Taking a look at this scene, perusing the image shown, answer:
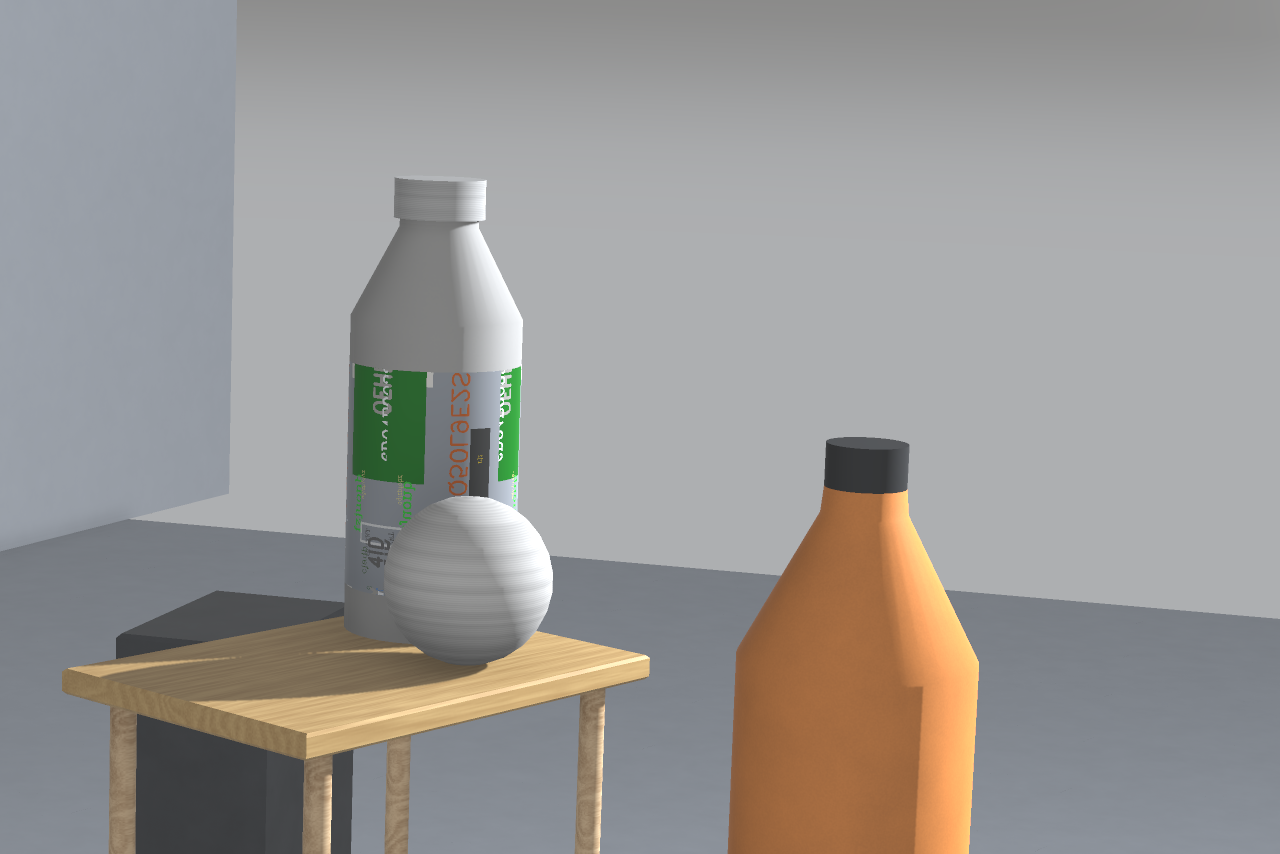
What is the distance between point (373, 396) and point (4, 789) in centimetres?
317.7

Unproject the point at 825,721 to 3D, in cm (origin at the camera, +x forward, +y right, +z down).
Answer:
(96.2, 6.5, 10.3)

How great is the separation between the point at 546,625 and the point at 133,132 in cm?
158.6

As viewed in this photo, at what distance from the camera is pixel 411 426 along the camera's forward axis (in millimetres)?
887

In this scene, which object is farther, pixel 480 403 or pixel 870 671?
pixel 870 671

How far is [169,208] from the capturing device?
6.104 m

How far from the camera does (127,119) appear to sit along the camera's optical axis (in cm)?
592.5

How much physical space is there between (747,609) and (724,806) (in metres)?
1.395

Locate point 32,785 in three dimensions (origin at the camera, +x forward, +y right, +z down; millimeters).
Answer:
(3943, -868, 512)

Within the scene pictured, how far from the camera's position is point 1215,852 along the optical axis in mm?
3829

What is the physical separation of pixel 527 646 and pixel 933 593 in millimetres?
164

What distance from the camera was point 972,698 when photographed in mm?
985

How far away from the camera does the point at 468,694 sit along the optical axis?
32.76 inches

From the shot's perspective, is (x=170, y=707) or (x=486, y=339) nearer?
(x=170, y=707)

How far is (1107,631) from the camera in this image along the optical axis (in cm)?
526.6

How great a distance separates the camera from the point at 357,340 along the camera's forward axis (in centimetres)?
89.7

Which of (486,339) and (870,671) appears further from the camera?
(870,671)
